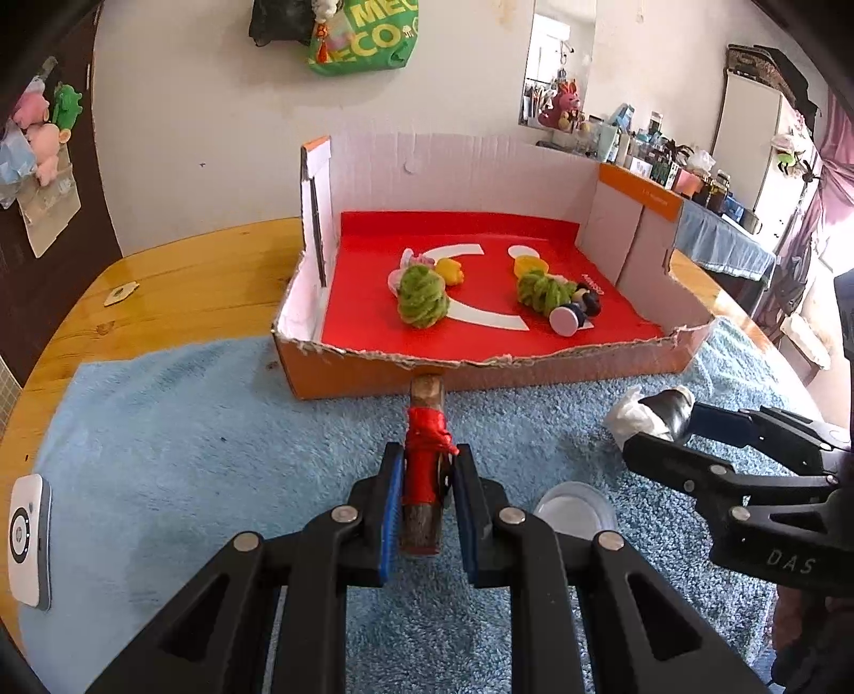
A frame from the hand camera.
Should someone behind the camera, looking the same way, grab the pale blue cloth near [164, 454] with their right or left hand if they want to reach across their body?
A. left
B. right
B. right
With the gripper at the image centre, which of its sides is more likely to bump the pale blue cloth near [164, 454], left or right?
A. left
B. right
A. left
